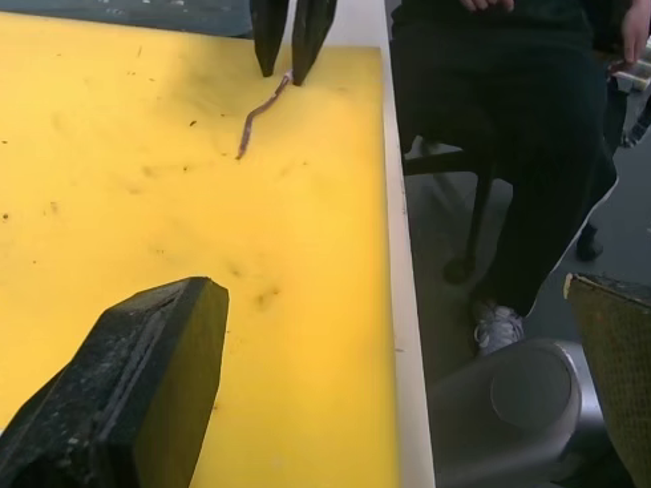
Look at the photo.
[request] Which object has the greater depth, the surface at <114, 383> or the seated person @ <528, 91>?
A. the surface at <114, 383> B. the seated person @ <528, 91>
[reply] B
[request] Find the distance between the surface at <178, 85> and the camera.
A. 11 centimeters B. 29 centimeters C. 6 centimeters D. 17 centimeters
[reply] B
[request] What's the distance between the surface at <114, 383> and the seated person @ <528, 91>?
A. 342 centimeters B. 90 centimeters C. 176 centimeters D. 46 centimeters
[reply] B
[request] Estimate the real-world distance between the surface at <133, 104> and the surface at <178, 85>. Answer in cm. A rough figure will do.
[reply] 3 centimeters
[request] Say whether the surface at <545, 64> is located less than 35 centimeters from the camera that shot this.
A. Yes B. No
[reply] B
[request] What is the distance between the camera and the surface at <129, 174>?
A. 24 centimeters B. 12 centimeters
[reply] A
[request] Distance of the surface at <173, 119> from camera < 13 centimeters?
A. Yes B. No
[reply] B
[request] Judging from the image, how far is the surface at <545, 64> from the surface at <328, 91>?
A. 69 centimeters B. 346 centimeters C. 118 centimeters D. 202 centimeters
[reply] A
